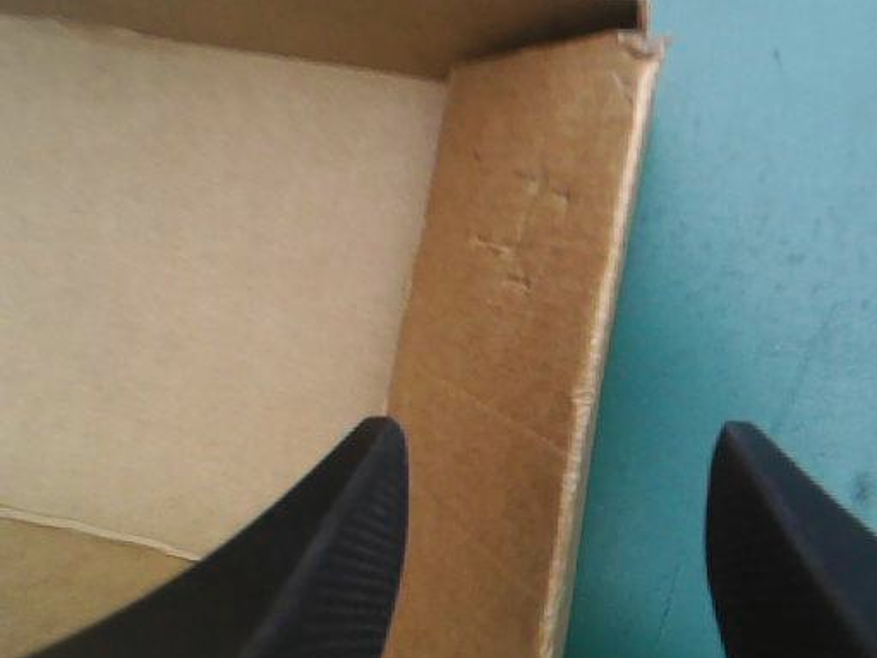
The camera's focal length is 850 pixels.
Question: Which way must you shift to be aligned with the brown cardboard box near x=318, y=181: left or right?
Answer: Left

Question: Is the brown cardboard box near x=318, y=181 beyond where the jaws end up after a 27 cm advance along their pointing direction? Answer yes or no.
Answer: No

